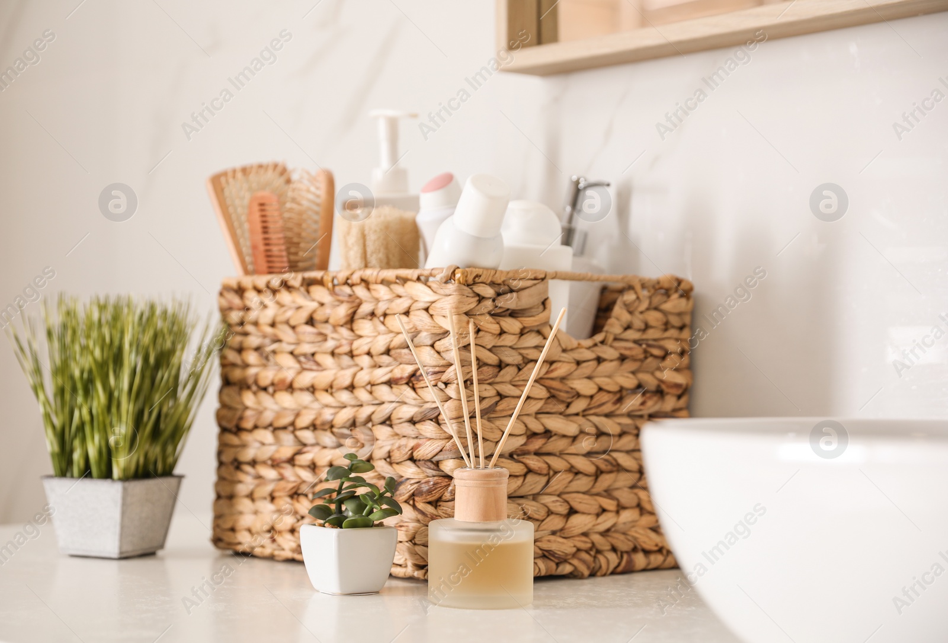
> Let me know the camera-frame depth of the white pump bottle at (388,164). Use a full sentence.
The distance between the lens and the white pump bottle at (388,164) is 122.9 centimeters.
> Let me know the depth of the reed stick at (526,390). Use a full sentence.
The distance between the lens and the reed stick at (526,390) is 103.9 centimeters.
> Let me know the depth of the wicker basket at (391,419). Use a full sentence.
The distance between the lens and the wicker basket at (391,419) is 108.8 centimeters.
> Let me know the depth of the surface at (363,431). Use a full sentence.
The distance between the lens and the surface at (363,431) is 110.9 centimeters.
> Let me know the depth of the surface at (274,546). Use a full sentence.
The distance between the lens and the surface at (274,546) is 116.1 centimeters.
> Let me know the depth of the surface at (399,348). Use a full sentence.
The distance between the lens and the surface at (399,348) is 108.5 centimeters.
